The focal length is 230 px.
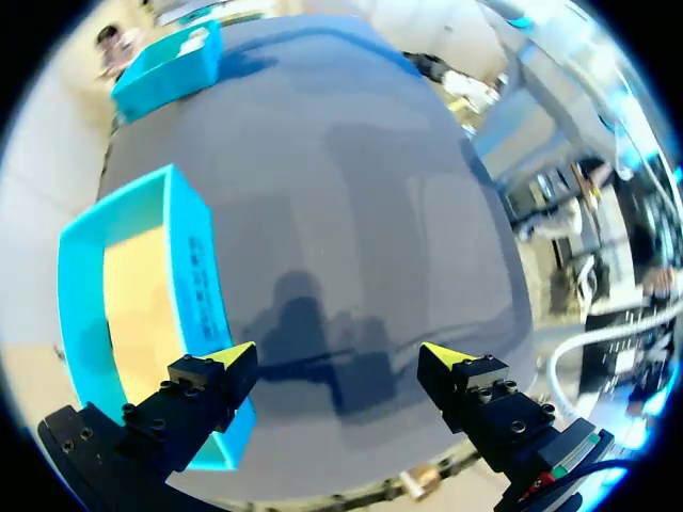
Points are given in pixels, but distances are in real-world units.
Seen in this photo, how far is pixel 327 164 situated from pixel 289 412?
43.4 cm

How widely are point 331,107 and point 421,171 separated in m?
0.248

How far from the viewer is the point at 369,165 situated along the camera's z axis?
40.5 cm

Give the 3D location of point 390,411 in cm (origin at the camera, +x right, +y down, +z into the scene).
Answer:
(8.7, 26.0, 32.0)

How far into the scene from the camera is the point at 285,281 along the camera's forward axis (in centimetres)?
33.9

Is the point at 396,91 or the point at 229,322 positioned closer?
the point at 229,322

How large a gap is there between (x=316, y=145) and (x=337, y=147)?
0.042 meters

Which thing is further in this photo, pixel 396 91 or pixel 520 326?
pixel 396 91

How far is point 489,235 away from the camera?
1.385 ft

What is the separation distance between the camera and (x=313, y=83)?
1.442 feet

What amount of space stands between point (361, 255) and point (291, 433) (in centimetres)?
32.6

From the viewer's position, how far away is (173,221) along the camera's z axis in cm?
20.3

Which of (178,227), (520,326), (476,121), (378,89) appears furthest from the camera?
(476,121)

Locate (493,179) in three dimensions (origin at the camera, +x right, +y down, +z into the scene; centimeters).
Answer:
(66.1, -34.8, 76.1)

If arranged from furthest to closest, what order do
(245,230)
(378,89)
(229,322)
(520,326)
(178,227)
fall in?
(378,89) → (520,326) → (245,230) → (229,322) → (178,227)

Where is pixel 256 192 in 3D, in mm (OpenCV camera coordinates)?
(-144, -118, 360)

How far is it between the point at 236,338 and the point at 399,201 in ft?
1.204

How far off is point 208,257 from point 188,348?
159mm

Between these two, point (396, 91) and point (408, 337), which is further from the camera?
point (396, 91)

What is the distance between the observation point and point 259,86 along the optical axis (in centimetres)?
41.6

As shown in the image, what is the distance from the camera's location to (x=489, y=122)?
63.8 centimetres

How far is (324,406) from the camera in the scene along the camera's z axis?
1.009 ft

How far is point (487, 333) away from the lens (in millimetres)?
376
